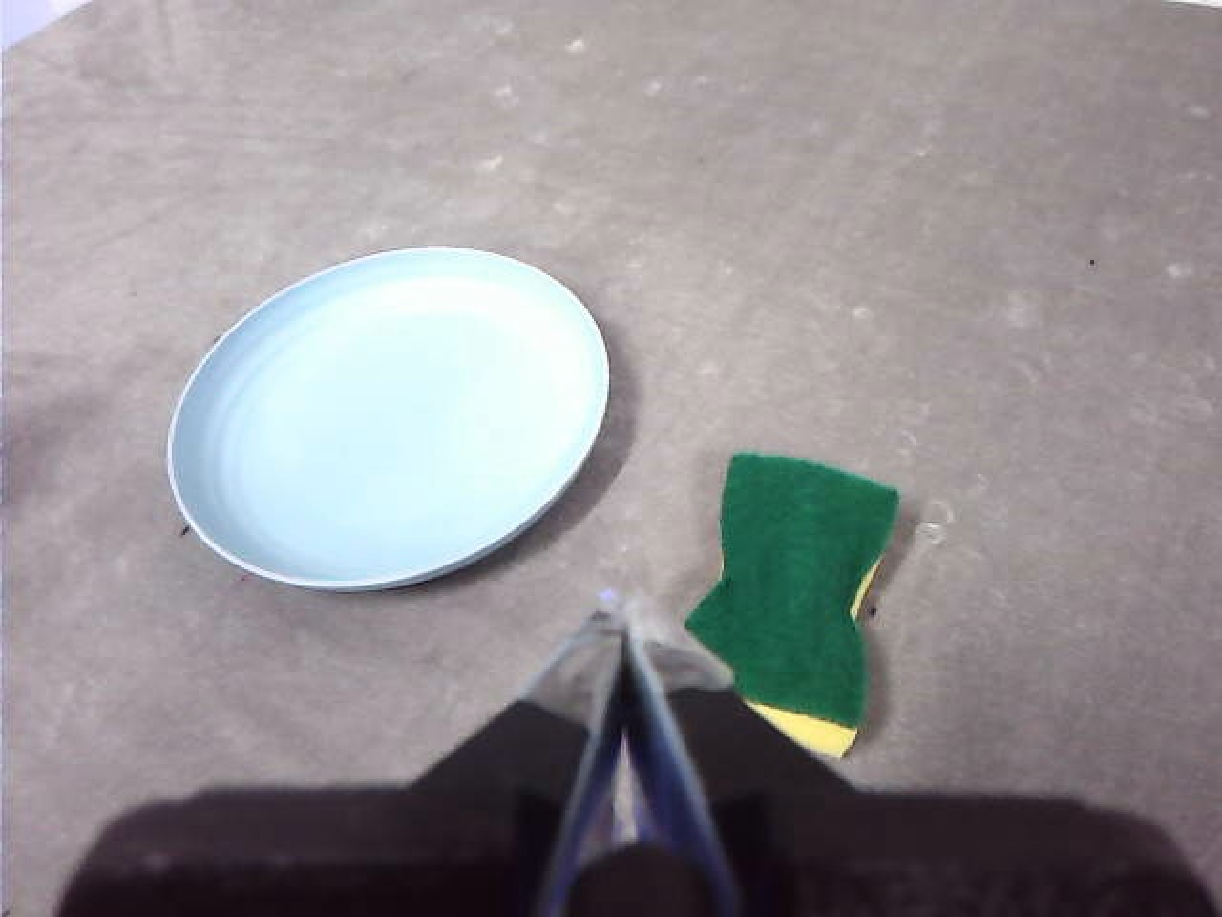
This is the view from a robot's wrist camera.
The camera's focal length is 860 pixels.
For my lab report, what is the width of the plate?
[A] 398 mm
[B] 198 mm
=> B
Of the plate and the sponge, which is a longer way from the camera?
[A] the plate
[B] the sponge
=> A
